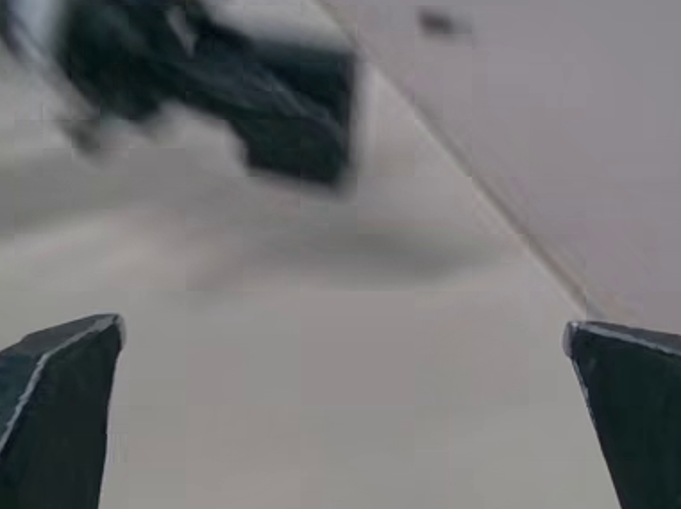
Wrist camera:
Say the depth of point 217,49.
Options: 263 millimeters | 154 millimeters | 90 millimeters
263 millimeters
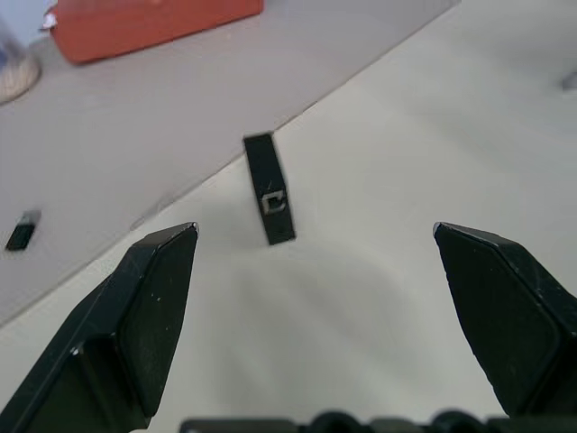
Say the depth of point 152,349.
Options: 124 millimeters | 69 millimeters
69 millimeters
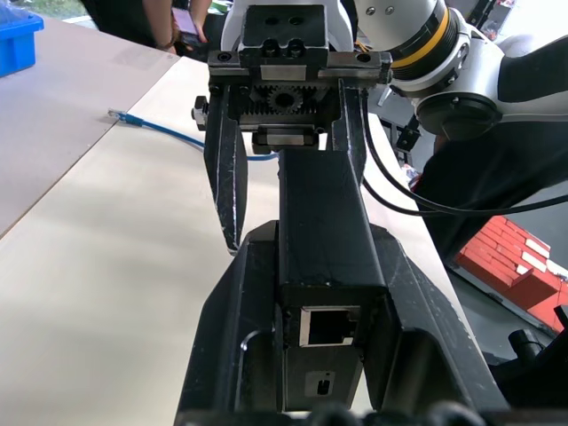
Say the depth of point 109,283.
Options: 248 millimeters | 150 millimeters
248 millimeters
